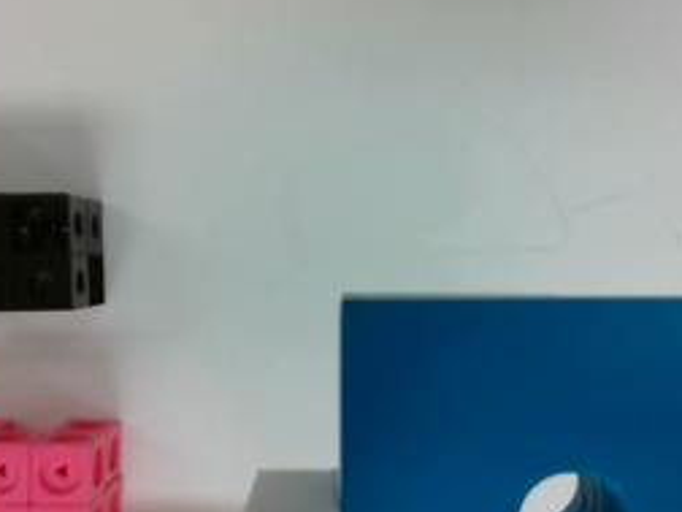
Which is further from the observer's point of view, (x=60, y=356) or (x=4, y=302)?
(x=60, y=356)

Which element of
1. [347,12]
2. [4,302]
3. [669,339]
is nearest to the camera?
[669,339]

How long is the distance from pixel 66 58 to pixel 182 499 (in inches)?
6.58

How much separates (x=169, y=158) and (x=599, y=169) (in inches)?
6.23

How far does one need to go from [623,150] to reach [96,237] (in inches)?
7.65

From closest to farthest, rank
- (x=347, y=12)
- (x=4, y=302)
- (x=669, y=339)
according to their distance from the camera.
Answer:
(x=669, y=339) → (x=4, y=302) → (x=347, y=12)

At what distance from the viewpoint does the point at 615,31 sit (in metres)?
0.306

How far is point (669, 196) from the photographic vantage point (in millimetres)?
307

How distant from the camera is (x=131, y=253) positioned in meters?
0.308

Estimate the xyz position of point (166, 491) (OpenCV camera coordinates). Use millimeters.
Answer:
(-65, 88, 310)

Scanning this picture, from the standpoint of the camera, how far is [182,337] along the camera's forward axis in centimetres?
30.8

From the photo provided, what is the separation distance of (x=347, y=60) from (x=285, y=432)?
0.456ft

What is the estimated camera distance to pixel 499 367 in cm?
10.2

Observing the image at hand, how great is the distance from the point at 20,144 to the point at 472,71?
0.166m

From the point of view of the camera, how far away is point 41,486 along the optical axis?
273 mm

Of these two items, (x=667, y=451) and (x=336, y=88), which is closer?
(x=667, y=451)

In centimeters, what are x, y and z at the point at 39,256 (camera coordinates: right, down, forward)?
(-9.8, 0.0, 27.2)

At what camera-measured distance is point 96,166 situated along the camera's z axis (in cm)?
30.7

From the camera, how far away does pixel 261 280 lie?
1.010ft

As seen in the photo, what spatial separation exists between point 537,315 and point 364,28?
0.733 feet

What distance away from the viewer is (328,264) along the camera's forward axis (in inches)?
12.12

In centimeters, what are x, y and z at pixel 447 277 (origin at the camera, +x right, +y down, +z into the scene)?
(4.0, 0.8, 30.8)

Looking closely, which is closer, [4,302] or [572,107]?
[4,302]
